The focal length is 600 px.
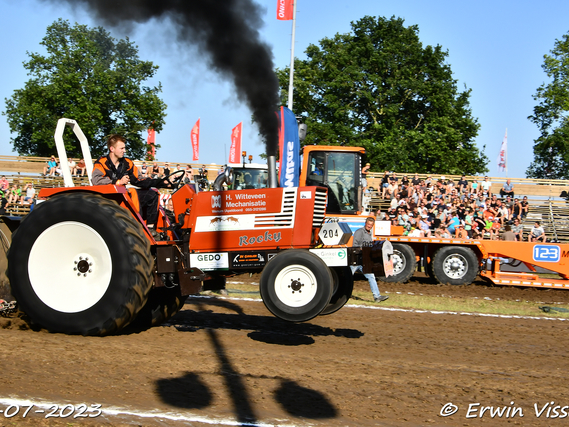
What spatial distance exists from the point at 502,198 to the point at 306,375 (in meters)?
19.1

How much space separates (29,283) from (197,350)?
1.82 meters

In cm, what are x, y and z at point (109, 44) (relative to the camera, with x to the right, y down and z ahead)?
(-750, -725, 2578)

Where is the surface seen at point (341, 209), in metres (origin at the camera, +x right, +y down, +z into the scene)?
(1.29, -0.09, 13.69)

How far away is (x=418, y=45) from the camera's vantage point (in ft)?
122

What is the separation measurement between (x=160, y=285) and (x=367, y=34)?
3470 cm

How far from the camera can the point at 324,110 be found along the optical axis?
36.5 meters

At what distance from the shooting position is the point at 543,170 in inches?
1636

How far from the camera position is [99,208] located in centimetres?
580

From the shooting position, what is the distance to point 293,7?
2138 cm

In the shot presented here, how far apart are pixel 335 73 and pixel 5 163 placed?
19.2 m

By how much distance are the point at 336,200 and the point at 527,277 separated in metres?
4.80

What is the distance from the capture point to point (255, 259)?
250 inches

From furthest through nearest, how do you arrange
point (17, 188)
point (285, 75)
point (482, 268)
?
point (285, 75) → point (17, 188) → point (482, 268)

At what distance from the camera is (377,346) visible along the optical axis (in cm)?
688

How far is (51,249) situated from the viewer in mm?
6050

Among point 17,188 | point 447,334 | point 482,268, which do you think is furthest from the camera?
point 17,188

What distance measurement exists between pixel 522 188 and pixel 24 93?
1159 inches

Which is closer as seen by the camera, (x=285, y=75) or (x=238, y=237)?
(x=238, y=237)

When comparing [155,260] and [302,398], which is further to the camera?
[155,260]

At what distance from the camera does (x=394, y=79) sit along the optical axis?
36.8m

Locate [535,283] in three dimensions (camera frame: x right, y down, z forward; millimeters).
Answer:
(5688, 1587, 13779)
